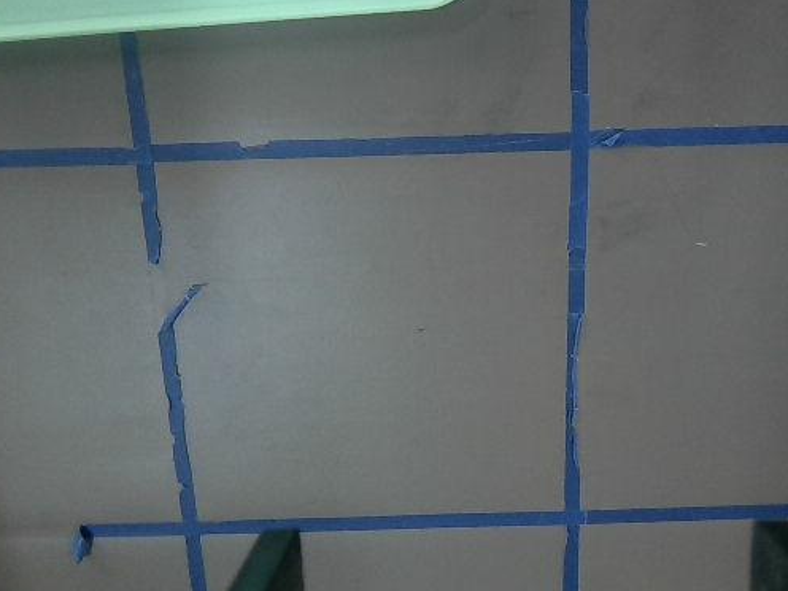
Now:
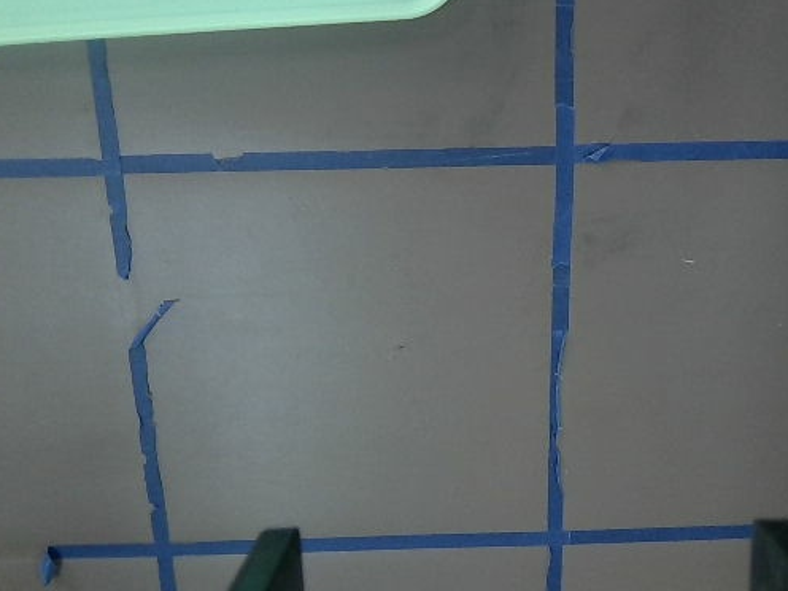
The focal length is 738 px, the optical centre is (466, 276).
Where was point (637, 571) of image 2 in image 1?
[653, 550]
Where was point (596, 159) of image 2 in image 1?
[610, 145]
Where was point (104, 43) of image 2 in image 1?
[133, 36]
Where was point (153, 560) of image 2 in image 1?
[181, 538]
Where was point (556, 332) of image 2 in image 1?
[573, 315]
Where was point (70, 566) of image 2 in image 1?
[101, 544]
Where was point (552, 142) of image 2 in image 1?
[567, 128]
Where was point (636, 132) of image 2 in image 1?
[649, 118]
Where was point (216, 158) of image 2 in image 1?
[243, 146]
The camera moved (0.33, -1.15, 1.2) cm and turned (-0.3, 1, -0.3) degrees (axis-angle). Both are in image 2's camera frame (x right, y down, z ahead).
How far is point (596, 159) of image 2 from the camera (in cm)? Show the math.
Same point in image 1: (610, 145)
Lens distortion: small
Without the rotation = (610, 145) rotated by (0.3, -1, 0.3) degrees = (597, 142)
Shift in y = 142 - 159 = -17 px
Pixels from centre = 142 - 276 = -134 px
Depth = (focal length * move down - pixels from centre * move ahead) / shift = (738 * (-1.15) - (-134) * 1.2) / (-17) = (-848.7 - (-160.8)) / (-17) = -687.9 / (-17) = 40.5 cm
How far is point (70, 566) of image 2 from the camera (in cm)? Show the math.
Same point in image 1: (101, 544)
Lens distortion: small
Without the rotation = (101, 544) rotated by (0.3, -1, 0.3) degrees = (84, 540)
Shift in y = 540 - 566 = -26 px
Pixels from centre = 540 - 276 = 264 px
Depth = (focal length * move down - pixels from centre * move ahead) / shift = (738 * (-1.15) - 264 * 1.2) / (-26) = (-848.7 - 316.8) / (-26) = -1165.5 / (-26) = 44.8 cm
